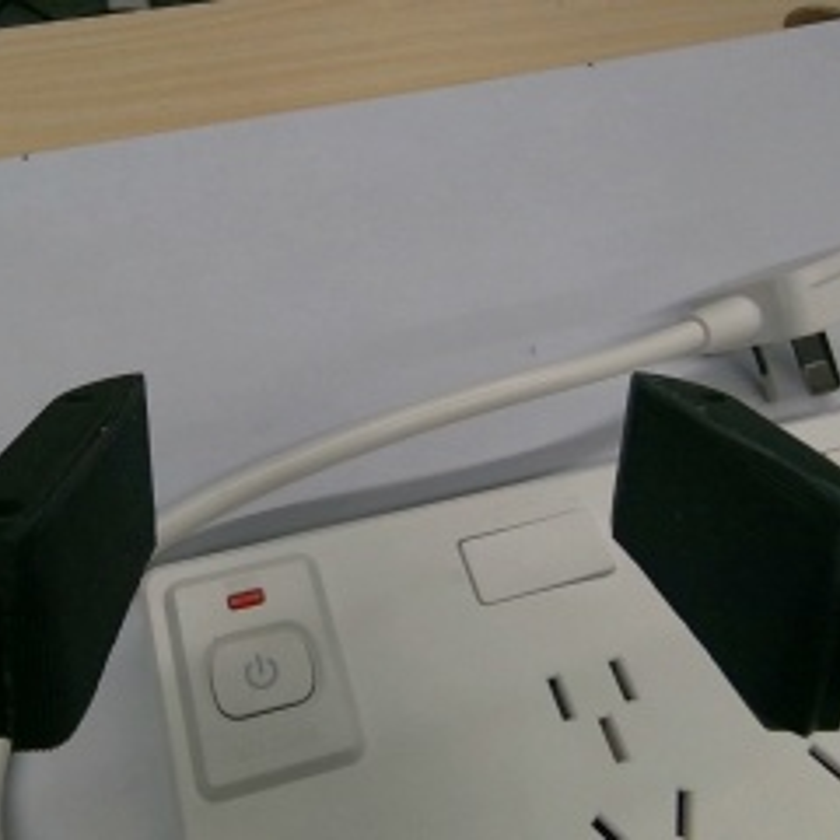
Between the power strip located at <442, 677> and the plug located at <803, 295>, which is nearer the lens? the power strip
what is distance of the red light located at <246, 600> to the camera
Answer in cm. 14.2 centimeters
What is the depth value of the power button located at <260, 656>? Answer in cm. 13.7 centimeters
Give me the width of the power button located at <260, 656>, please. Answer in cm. 1.7 centimeters
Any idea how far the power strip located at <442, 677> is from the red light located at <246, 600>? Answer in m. 0.039 meters
